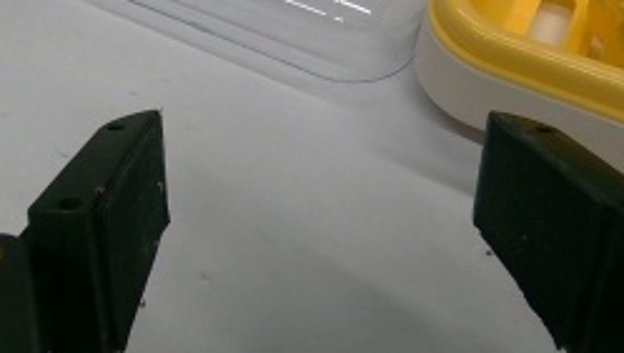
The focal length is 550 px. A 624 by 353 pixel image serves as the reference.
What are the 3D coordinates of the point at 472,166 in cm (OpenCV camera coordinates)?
(4.3, -0.3, 14.9)

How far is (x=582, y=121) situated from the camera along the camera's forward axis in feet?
0.411

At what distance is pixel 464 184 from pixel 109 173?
9.8cm

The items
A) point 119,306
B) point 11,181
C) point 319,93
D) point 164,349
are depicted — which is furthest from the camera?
point 319,93

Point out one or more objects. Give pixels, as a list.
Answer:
- dish (497, 6)

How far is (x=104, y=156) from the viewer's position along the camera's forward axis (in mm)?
80

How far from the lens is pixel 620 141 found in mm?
125

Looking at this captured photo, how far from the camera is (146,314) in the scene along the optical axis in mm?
123

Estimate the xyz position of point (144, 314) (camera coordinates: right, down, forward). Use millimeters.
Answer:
(-38, 31, 123)

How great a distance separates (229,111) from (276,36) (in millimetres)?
34

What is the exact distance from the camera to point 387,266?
133 millimetres

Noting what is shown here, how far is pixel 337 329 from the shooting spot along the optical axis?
124mm

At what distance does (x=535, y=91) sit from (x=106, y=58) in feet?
0.404

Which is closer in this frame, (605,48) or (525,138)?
(525,138)

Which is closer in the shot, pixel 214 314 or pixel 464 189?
pixel 214 314

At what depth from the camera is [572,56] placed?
121 mm

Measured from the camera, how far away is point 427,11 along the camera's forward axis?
5.44 inches
